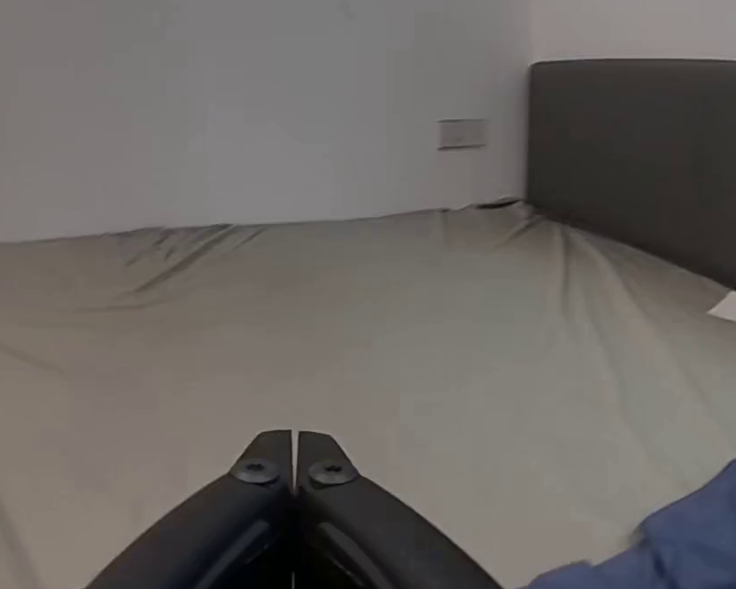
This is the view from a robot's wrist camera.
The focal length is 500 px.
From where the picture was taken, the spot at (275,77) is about 134.0 cm away.
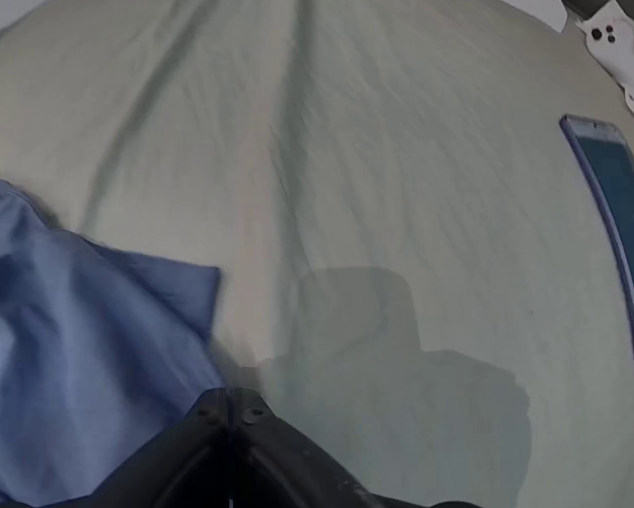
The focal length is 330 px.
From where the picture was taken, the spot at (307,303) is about 14.2 cm away.
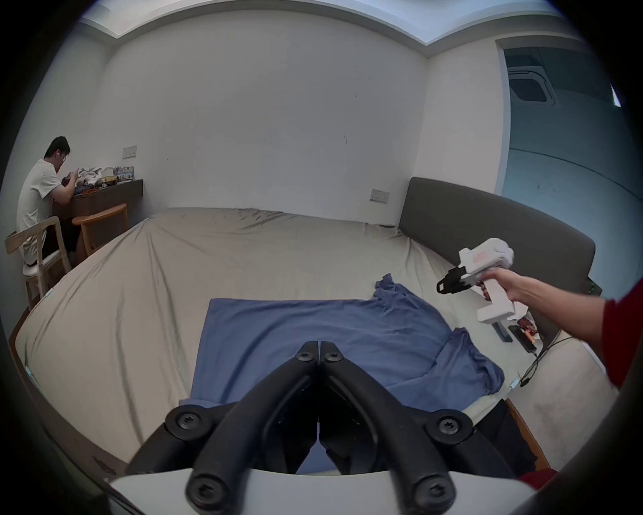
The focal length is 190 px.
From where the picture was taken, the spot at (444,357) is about 37.2 cm away.
